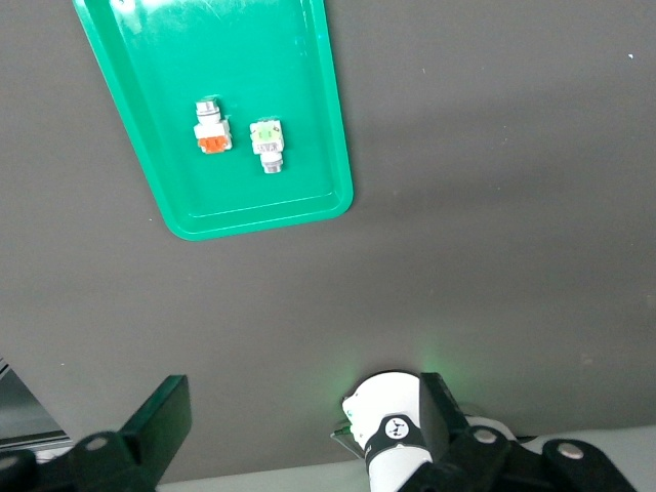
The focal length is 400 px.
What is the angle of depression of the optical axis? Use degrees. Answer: 61°.
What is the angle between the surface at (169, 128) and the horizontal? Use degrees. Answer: 1°.
